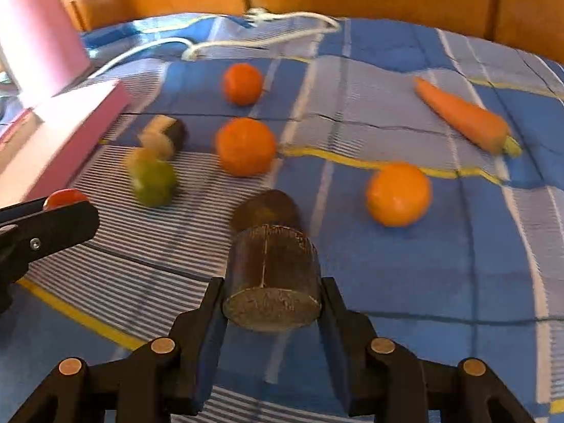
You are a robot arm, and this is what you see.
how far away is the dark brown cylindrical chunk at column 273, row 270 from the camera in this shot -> Roughly 10.0 cm
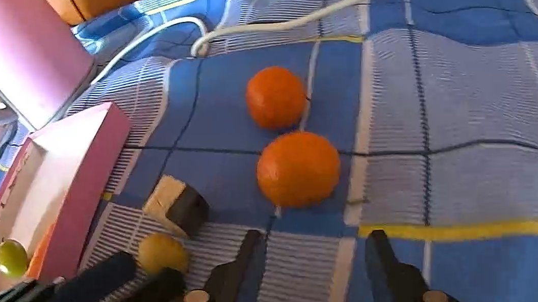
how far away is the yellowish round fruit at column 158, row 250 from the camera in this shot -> Roughly 14.1 cm
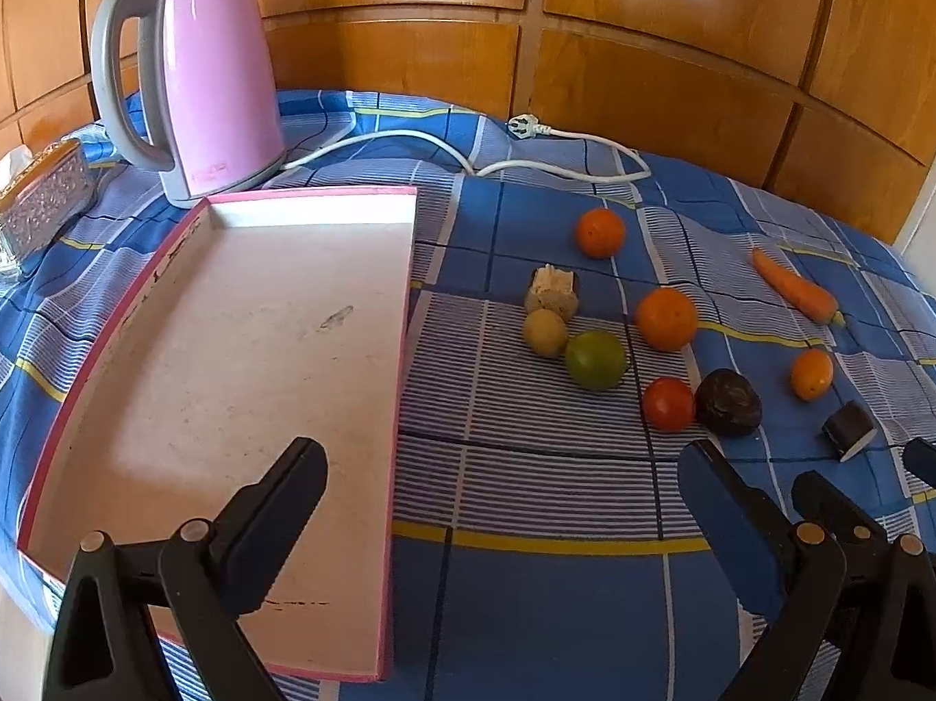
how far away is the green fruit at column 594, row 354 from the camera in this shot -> Roughly 21.3 cm
